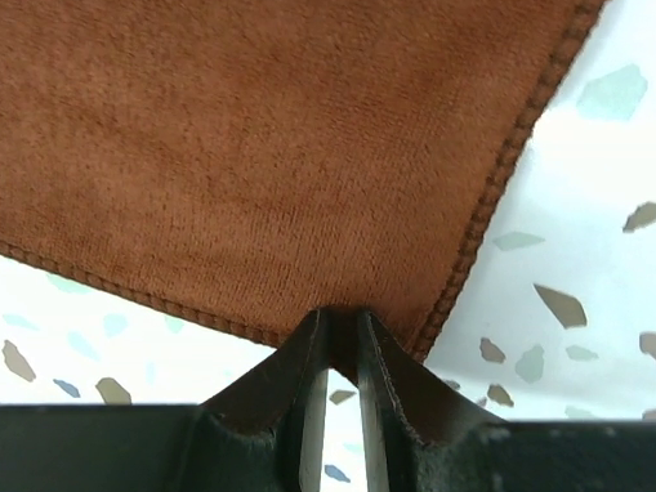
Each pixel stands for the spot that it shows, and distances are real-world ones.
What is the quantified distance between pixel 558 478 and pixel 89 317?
17.6cm

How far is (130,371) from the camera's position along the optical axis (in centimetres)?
18.6

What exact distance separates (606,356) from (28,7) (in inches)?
6.94

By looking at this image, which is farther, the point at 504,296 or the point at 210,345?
the point at 210,345

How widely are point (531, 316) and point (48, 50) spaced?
145 mm

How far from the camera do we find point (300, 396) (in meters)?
0.084

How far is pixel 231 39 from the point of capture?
120 mm

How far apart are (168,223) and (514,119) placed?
96mm

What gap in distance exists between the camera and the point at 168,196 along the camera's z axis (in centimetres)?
14.2

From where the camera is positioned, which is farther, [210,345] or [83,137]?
[210,345]

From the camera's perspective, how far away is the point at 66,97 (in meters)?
0.136

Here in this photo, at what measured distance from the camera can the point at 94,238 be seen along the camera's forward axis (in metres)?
0.155

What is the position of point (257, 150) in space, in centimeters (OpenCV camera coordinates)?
(-1.8, -2.4, 13.0)

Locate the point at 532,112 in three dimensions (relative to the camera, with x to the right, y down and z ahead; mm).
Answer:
(45, -29, 111)

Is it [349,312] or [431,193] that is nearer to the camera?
[431,193]

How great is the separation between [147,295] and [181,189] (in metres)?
0.040

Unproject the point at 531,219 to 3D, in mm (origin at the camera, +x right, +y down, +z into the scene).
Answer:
(50, -6, 124)

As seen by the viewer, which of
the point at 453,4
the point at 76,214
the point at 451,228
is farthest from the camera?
the point at 76,214

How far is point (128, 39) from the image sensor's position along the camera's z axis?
0.126 metres

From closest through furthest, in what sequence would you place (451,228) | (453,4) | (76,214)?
1. (453,4)
2. (451,228)
3. (76,214)

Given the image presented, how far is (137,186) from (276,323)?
0.056 metres

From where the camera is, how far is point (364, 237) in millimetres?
133

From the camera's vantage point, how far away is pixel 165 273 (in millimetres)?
154
